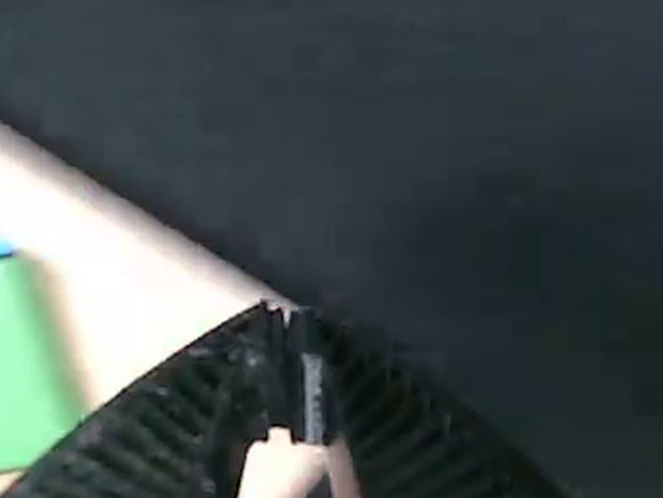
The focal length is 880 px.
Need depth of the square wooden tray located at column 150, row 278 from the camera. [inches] approximately 5.7 inches
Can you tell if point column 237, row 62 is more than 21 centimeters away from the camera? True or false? false
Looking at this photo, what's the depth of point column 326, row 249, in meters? approximately 0.143 meters
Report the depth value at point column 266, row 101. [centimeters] approximately 13.4 centimeters
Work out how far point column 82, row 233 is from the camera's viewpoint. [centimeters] approximately 14.0 centimeters
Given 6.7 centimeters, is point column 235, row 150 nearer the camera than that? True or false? false
